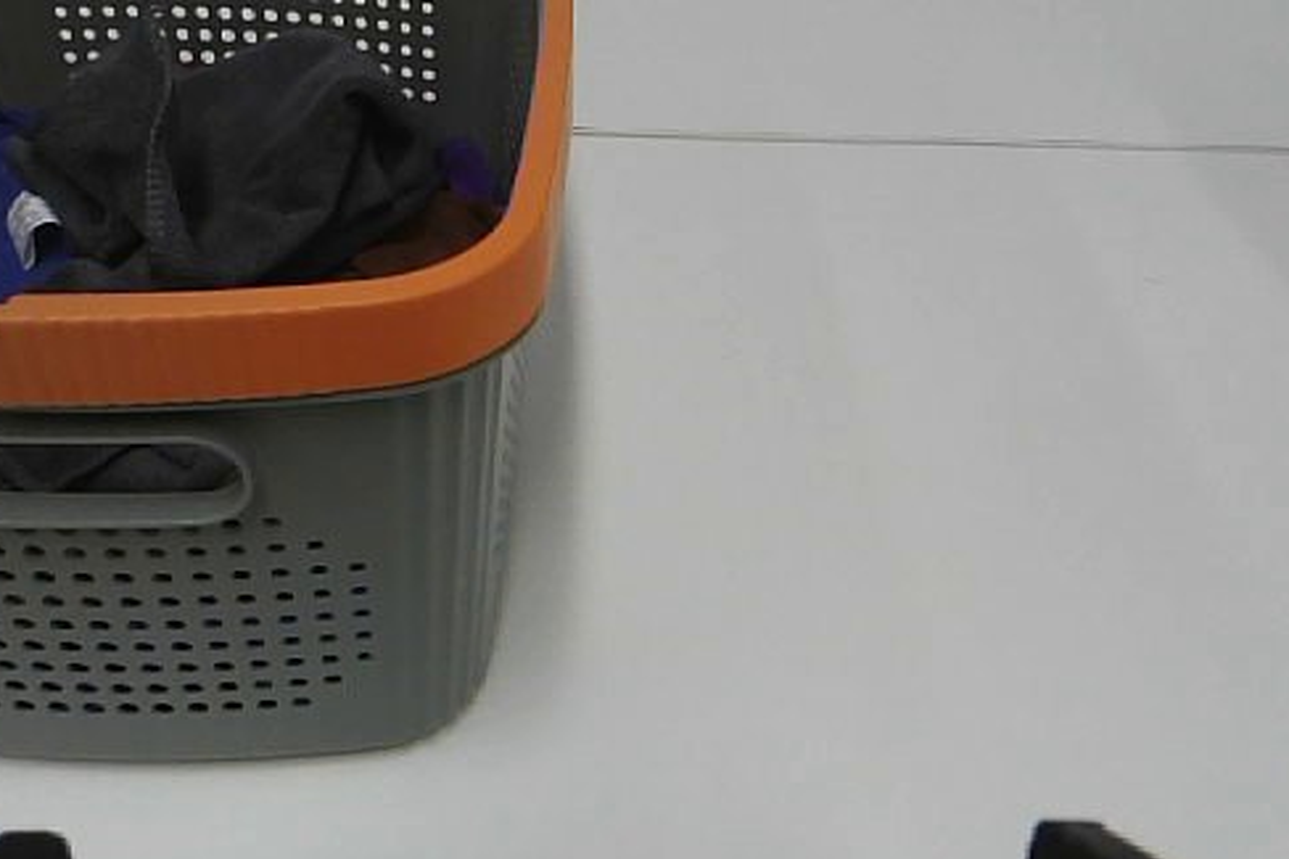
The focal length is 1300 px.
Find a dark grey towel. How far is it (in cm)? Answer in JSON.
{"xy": [249, 170], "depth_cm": 46.8}
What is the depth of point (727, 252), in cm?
63.8
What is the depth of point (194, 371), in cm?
28.7
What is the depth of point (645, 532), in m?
0.503
